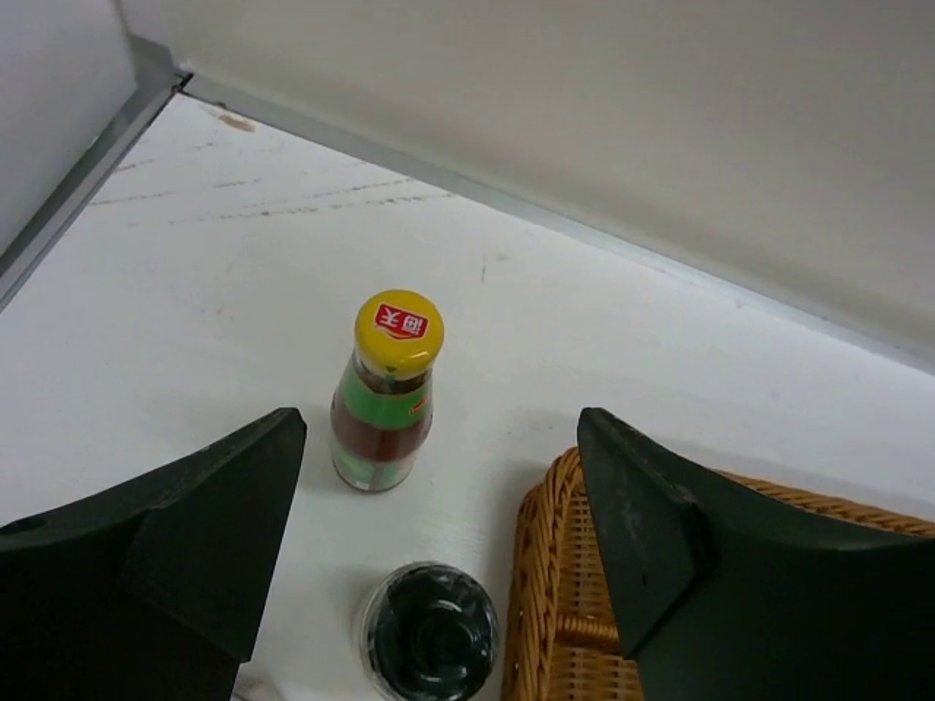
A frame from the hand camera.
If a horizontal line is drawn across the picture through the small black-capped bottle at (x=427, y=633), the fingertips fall above it.
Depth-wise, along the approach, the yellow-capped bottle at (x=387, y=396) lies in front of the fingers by 56mm.
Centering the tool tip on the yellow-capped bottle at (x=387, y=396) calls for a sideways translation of 24mm to the left.
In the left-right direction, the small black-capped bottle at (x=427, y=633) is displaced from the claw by 8mm to the left.
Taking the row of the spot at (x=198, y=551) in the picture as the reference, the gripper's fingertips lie above it.
